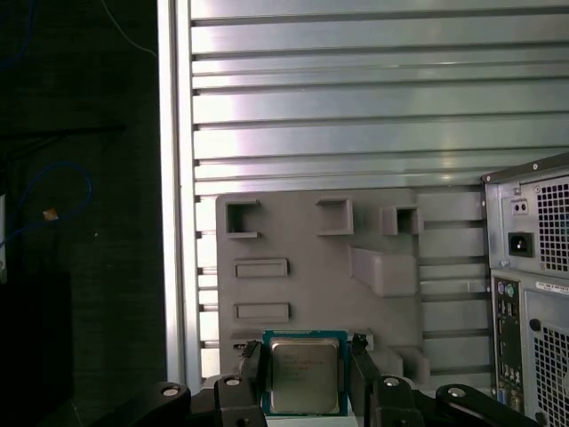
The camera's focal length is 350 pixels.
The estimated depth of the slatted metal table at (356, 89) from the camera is 39 cm.
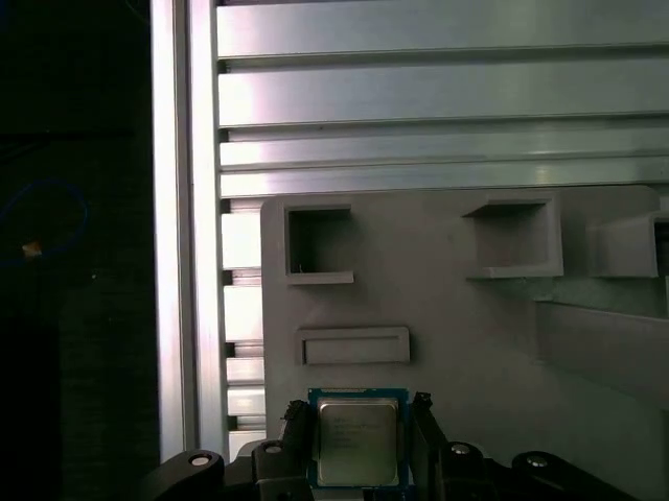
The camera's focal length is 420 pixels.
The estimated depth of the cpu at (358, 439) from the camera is 15 cm.
